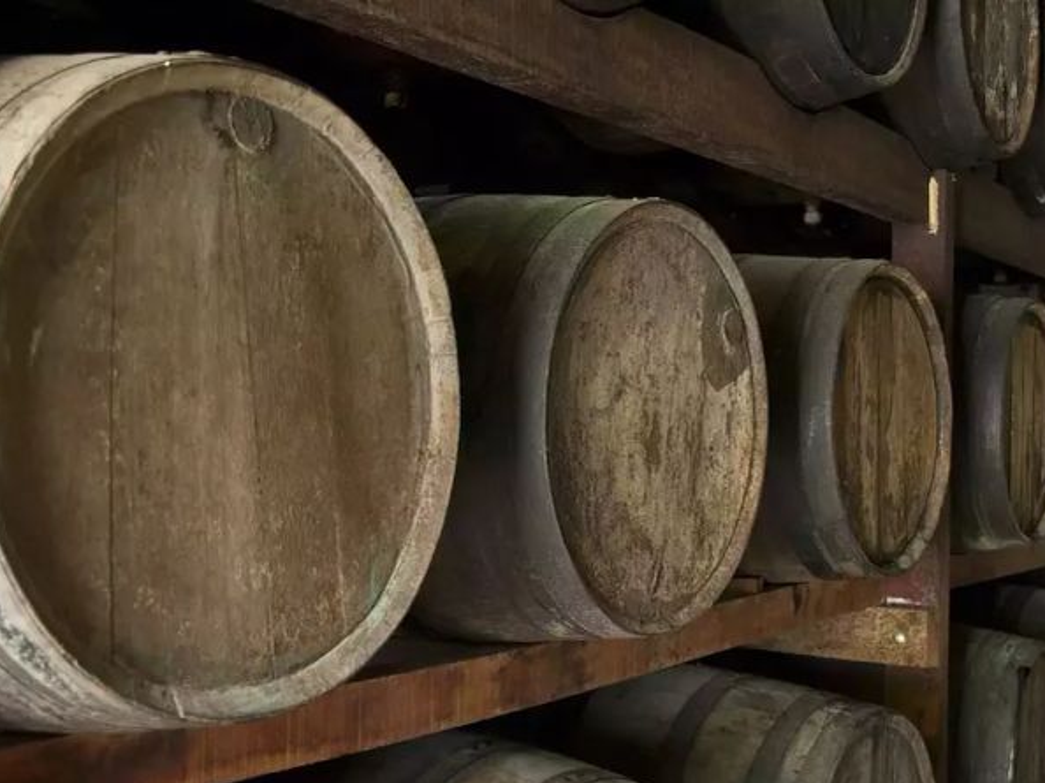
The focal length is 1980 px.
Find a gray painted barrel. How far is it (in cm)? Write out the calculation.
Location: (595, 417)
Edge pixels: (584, 636), (602, 199)
Size in the image = sqrt((602 - 584)**2 + (636 - 199)**2) = 437 px
True size ~ 61.0 cm
Distance from the camera = focal length * true size / size in the image = 1980 * 61.0 / 437 = 276.4 cm
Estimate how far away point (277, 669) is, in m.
2.256
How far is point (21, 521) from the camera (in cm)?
203.7
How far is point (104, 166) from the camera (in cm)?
210.9
